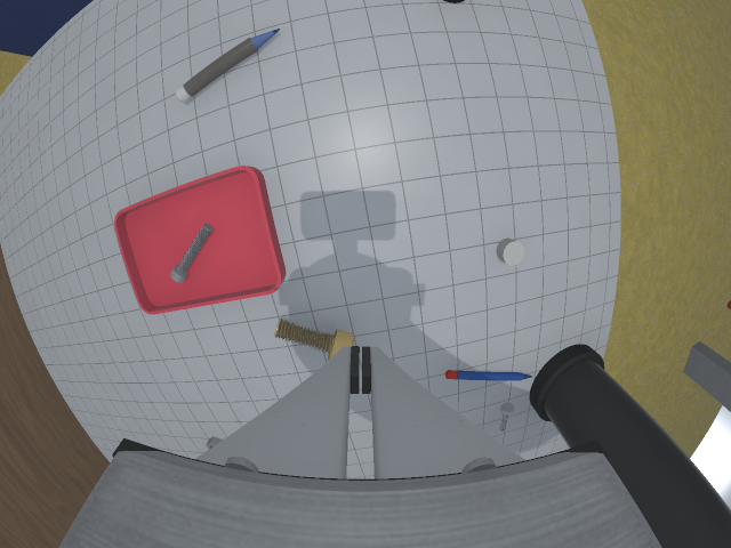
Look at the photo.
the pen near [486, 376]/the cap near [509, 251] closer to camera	the cap
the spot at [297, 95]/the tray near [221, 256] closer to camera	the spot at [297, 95]
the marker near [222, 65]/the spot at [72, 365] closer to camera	the marker near [222, 65]
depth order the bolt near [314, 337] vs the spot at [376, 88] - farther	the bolt near [314, 337]
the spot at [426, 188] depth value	19.9 cm
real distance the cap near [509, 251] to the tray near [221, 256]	21.3 cm
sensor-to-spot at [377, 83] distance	17.6 cm
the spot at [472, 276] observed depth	22.0 cm
